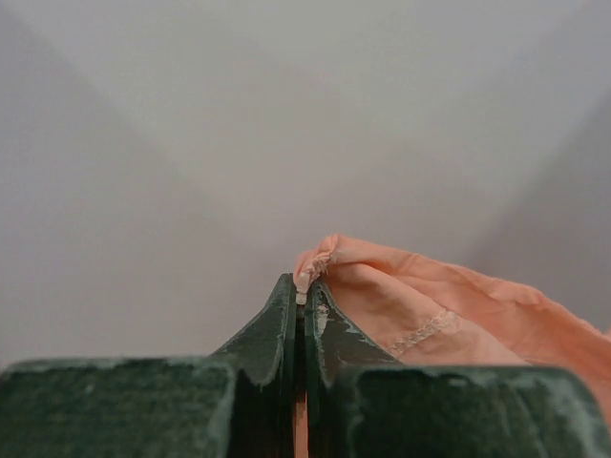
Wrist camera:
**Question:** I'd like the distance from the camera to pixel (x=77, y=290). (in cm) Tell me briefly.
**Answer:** Maybe 61.1 cm.

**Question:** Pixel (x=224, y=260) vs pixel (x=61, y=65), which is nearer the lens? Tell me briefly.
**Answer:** Pixel (x=61, y=65), I think.

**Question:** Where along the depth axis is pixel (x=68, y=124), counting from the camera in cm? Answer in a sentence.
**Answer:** The depth is 50.8 cm.

